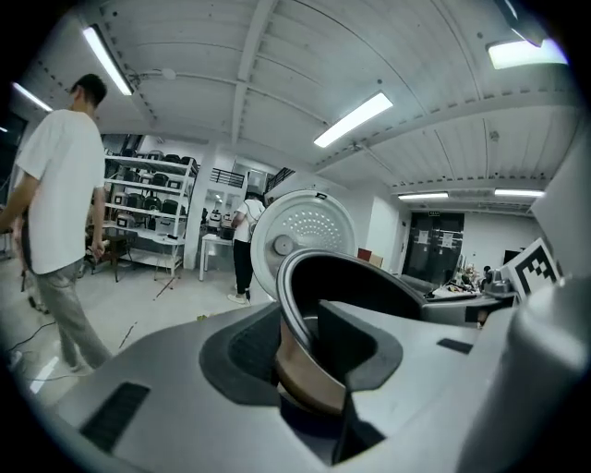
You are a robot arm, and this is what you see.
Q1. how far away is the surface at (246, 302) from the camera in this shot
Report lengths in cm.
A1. I'd say 170.5 cm.

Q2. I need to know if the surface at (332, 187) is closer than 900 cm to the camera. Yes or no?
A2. Yes.

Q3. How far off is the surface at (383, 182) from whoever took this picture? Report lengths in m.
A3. The surface at (383, 182) sits about 3.267 m away.

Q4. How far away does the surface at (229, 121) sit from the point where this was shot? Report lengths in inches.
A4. Estimated at 76.9 in.

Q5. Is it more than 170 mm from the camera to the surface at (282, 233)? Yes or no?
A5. Yes.

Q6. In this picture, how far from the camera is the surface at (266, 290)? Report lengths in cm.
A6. I'd say 26.3 cm.

